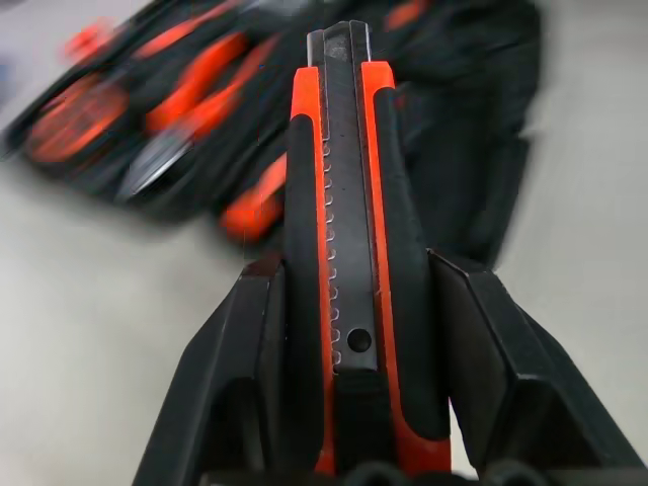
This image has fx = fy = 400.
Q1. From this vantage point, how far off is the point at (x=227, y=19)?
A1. Close to 27.4cm.

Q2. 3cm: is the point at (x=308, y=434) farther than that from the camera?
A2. Yes.

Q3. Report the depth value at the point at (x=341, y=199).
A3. The depth is 9.9cm.

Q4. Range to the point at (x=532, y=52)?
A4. About 23.1cm from the camera.

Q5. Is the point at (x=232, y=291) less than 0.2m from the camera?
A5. Yes.

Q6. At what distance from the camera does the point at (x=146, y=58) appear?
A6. Its depth is about 25.5cm.

